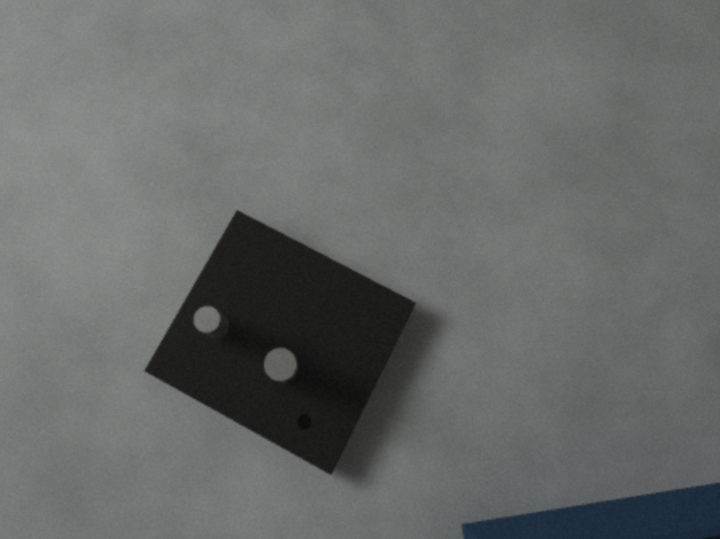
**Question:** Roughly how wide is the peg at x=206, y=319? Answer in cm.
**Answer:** 1cm.

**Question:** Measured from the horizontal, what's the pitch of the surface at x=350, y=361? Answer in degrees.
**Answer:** 0 deg.

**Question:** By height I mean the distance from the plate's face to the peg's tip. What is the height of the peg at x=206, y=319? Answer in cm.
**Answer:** 3cm.

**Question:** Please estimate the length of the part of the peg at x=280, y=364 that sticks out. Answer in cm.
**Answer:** 3cm.

